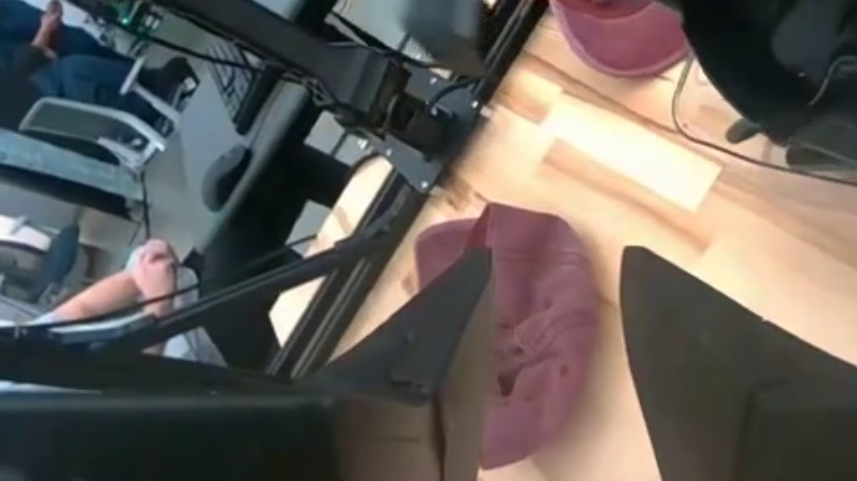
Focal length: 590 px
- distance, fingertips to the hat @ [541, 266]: 385 millimeters
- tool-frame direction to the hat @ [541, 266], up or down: down
